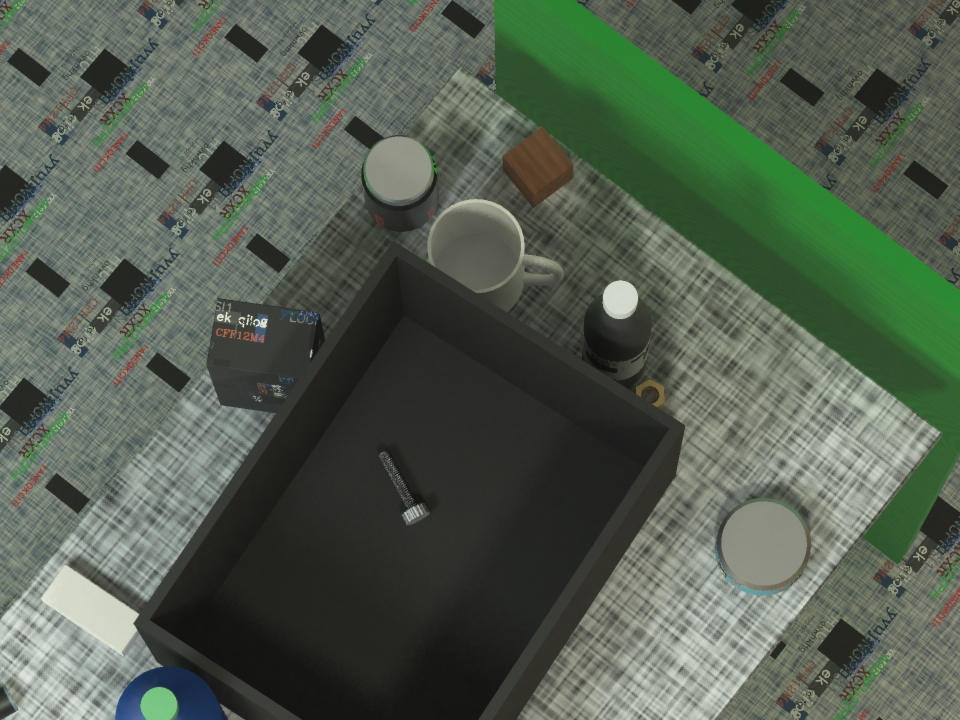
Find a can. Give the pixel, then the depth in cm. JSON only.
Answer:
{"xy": [762, 546], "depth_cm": 347.7}

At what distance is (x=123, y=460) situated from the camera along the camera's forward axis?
14.742 ft

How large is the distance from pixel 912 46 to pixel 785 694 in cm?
79.1

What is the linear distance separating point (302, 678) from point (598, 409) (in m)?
0.366

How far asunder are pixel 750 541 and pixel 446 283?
0.380 meters

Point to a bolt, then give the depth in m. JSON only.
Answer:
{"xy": [402, 489], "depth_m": 3.509}

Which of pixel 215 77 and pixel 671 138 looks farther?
pixel 215 77

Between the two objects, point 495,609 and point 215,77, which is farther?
point 215,77

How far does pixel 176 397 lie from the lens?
14.796 ft

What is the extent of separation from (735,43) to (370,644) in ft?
4.385

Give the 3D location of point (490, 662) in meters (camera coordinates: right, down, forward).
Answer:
(0.009, 0.273, 3.489)

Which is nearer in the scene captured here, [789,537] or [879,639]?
[789,537]

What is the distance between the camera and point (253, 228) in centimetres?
455.5

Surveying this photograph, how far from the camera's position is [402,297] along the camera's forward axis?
3.494 metres

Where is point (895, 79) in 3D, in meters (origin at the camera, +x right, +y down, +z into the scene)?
(0.492, -0.332, 4.588)

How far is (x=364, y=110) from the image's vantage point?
458.6 cm

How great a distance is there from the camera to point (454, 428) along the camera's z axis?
3538 mm

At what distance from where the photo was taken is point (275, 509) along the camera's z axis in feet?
11.557

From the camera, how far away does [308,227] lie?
4.554 m
